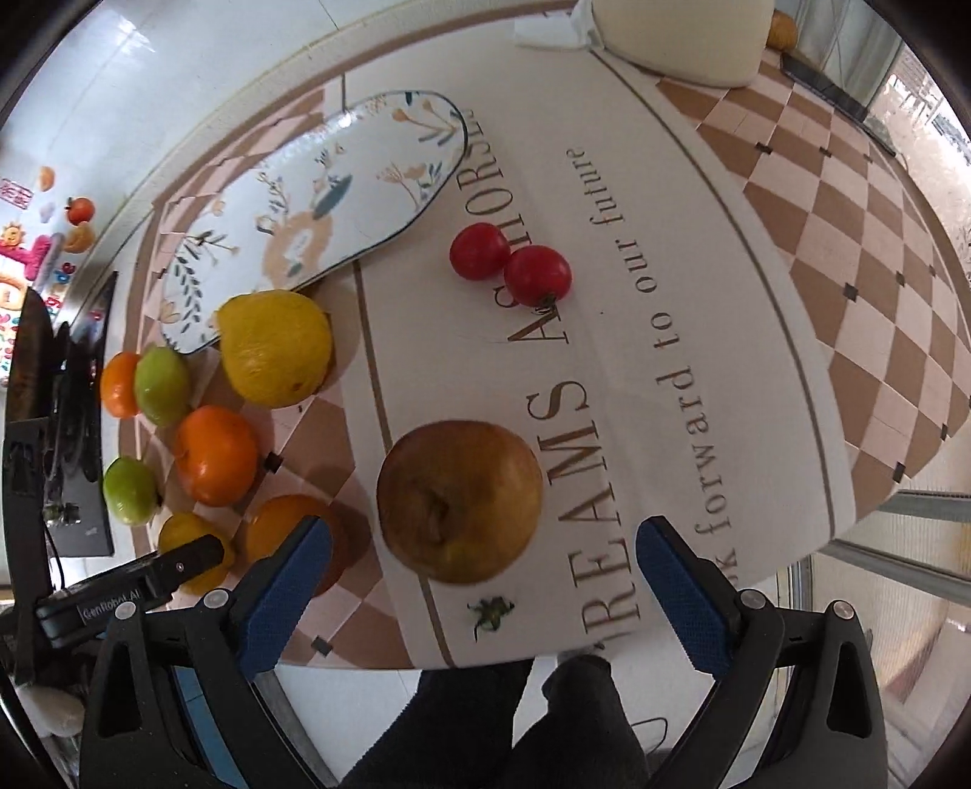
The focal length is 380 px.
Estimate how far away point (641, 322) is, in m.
0.170
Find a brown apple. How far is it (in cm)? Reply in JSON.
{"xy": [460, 488], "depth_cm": 12.4}
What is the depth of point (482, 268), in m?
0.173
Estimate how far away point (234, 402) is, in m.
0.219
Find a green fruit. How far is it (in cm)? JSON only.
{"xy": [163, 385], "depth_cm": 19.5}
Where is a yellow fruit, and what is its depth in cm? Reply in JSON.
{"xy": [278, 340], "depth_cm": 15.3}
